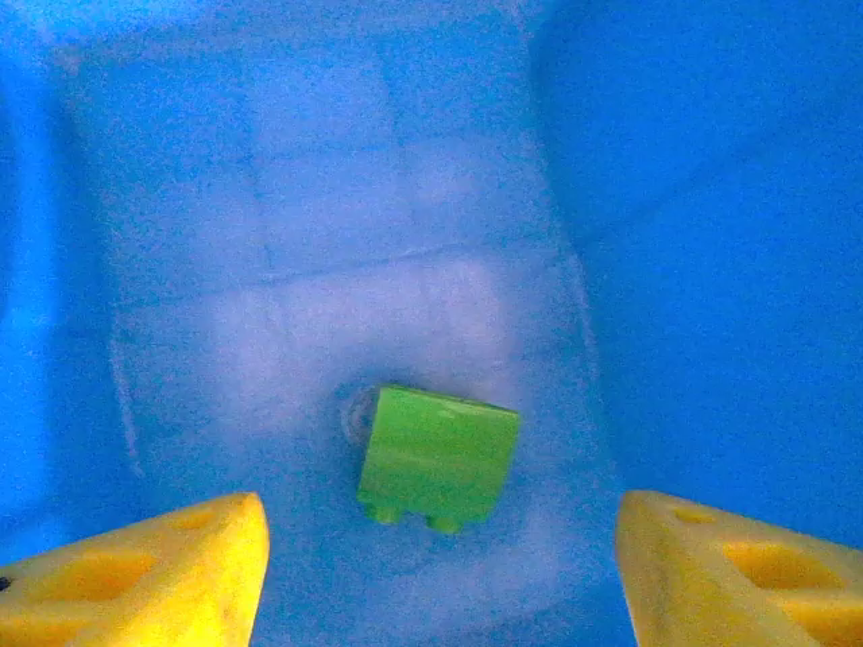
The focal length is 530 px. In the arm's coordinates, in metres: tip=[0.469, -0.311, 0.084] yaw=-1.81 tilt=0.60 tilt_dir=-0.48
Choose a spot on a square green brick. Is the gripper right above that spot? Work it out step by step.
Square green brick: pixel (438, 454)
Where the gripper would land: (422, 492)
Gap right in the picture ≈ 0.003 m
Gap up in the picture ≈ 0.008 m
Picture right, in the arm's axes = (cos(yaw), sin(yaw)) = (cos(-1.81), sin(-1.81)) = (-0.237, -0.972)
Picture up, in the arm's axes = (-sin(yaw), cos(yaw)) = (0.972, -0.237)
Move = gap right * picture right + gap up * picture up = 0.003 * (-0.237, -0.972) + 0.008 * (0.972, -0.237) = (0.007, -0.005) m
New position = tip + move = (0.469, -0.311) + (0.007, -0.005) = (0.476, -0.316) m
Length of the move = sqrt(0.007^2 + (-0.005)^2) = 0.009 m
Lined up (within 0.02 m)? 0.009 < 0.02, so yes
